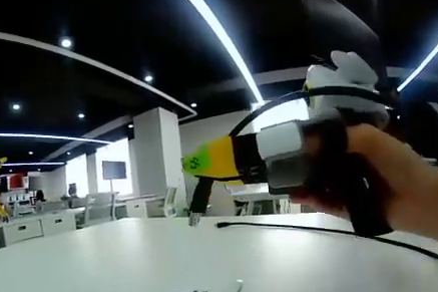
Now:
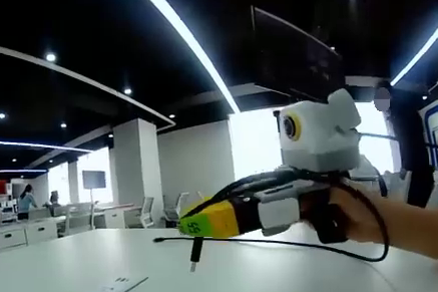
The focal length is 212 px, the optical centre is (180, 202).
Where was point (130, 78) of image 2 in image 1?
[150, 65]
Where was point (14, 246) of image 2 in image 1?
[29, 238]
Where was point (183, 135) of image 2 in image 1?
[206, 125]
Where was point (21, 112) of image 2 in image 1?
[36, 103]
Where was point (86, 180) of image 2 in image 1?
[106, 170]
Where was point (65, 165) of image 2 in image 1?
[83, 157]
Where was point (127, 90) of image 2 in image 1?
[147, 78]
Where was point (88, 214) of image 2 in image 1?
[109, 205]
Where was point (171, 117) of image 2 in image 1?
[193, 107]
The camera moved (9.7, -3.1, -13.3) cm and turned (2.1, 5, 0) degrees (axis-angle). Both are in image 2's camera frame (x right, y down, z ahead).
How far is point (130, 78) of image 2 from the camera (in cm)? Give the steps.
Match in image 1: (150, 65)
Lens distortion: too large to triangulate
Depth ≈ 300.6 cm
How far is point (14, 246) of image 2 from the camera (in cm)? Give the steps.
Match in image 1: (29, 238)
Lens distortion: too large to triangulate
Depth ≈ 158.3 cm
